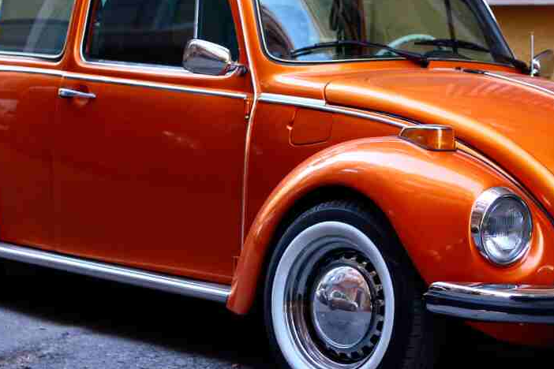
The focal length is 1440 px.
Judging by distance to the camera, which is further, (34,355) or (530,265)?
(34,355)

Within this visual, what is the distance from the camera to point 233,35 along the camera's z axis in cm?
575

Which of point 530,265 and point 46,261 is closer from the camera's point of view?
point 530,265

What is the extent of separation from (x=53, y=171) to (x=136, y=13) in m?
0.77

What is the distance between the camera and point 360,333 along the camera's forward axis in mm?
5017

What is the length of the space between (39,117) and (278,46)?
1.25 meters

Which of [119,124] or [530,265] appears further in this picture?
[119,124]

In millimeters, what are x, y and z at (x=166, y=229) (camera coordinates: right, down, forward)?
(-442, 179, 5804)

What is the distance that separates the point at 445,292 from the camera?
4657mm

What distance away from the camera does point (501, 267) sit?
4715 mm

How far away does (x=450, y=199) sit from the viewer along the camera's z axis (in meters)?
4.74

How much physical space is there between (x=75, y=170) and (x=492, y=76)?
1.80 meters

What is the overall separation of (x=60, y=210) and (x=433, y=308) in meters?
2.15

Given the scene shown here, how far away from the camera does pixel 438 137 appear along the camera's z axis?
4.92 meters

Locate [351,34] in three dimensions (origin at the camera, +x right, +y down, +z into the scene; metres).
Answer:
(0.30, -0.60, 5.78)

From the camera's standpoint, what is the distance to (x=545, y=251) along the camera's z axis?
473cm

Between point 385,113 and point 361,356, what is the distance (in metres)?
0.88

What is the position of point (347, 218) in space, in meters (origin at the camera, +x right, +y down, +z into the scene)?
(0.24, 0.12, 4.99)

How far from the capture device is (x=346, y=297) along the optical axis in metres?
5.03

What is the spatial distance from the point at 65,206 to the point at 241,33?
116 cm

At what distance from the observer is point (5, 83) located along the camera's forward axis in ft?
21.3
